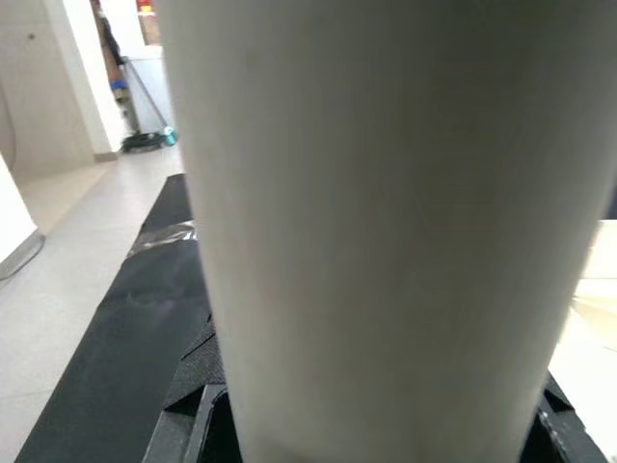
Judging by eye, the leg at (x=387, y=212) is two inches from the camera.
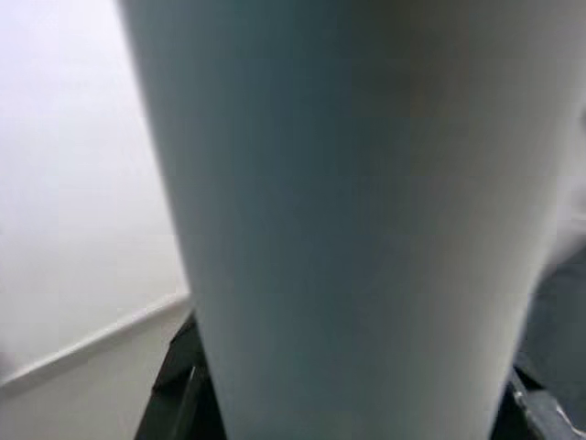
Judging by eye, the leg at (x=348, y=220) is two inches from the camera.
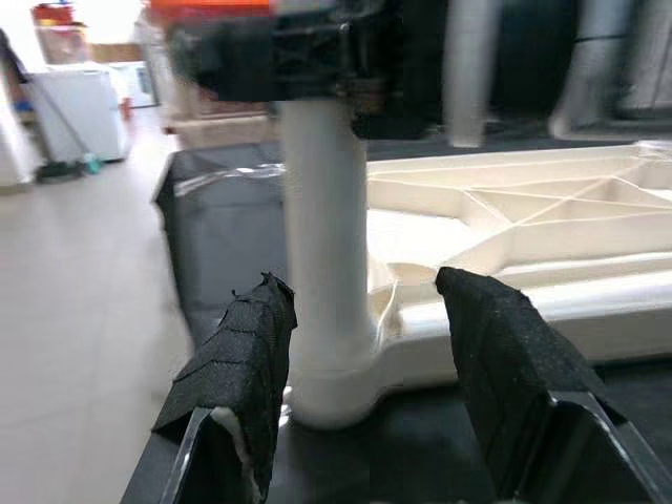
Judging by eye, point (x=505, y=56) is four inches from the camera.
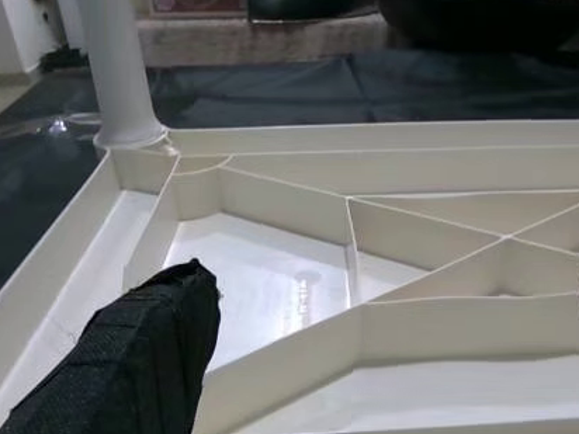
Judging by eye, point (x=388, y=219) is twelve inches from the camera.
